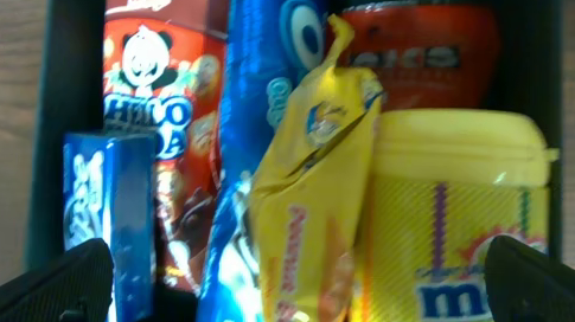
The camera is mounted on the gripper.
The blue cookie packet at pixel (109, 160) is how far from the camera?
5.8 inches

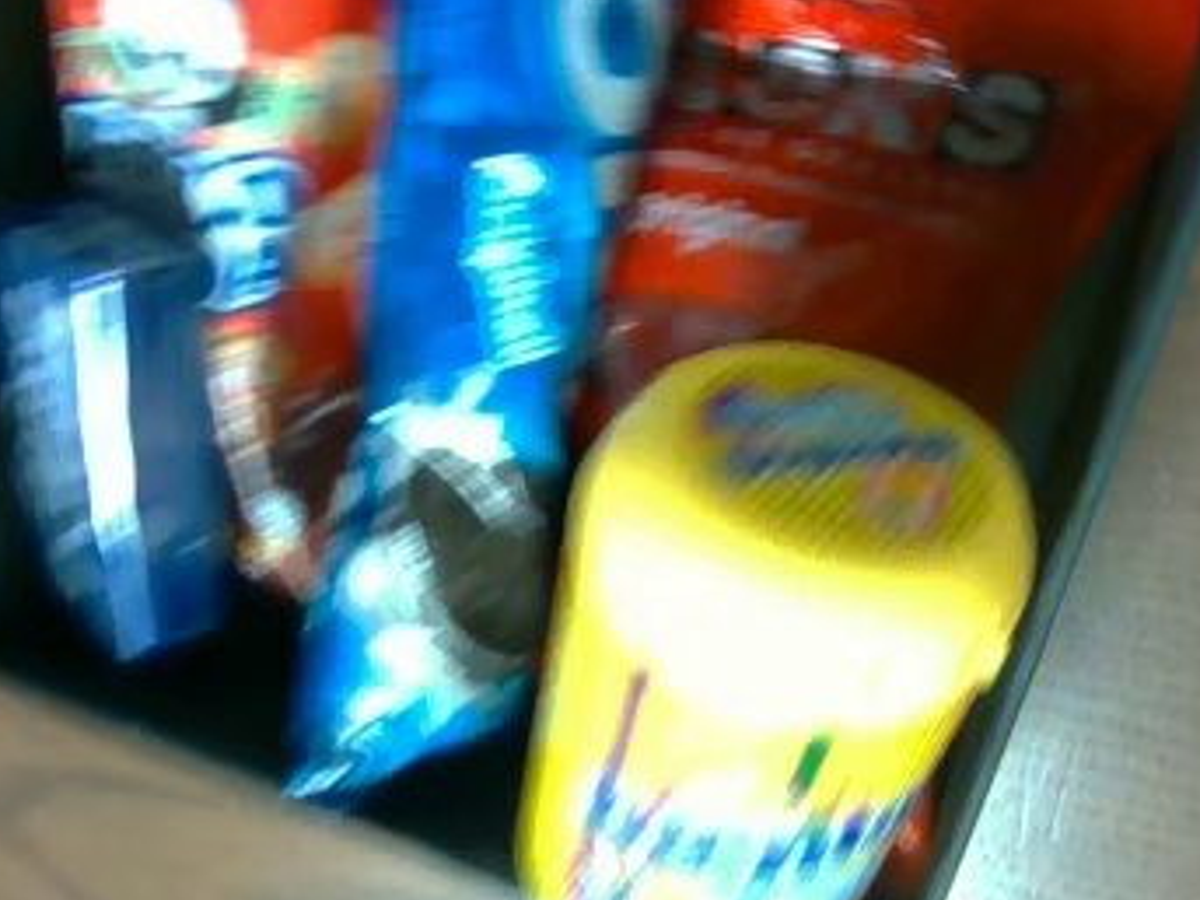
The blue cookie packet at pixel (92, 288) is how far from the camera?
7.2 inches

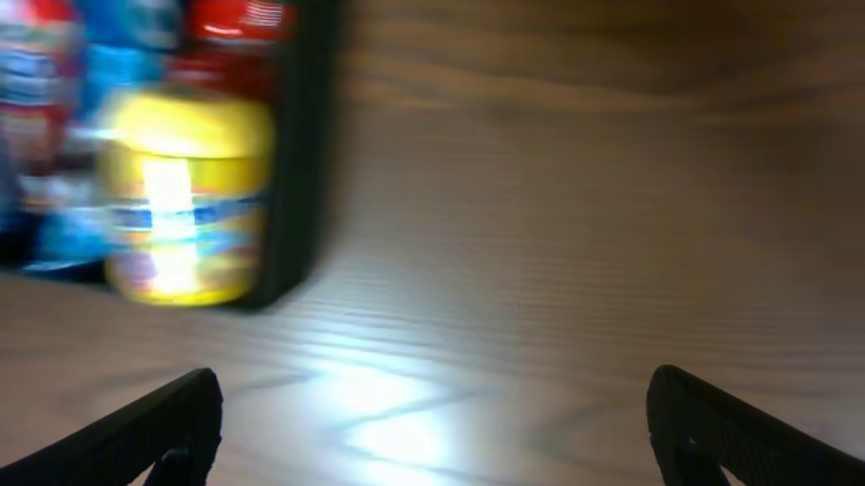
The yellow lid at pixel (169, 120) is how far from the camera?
6.9 inches

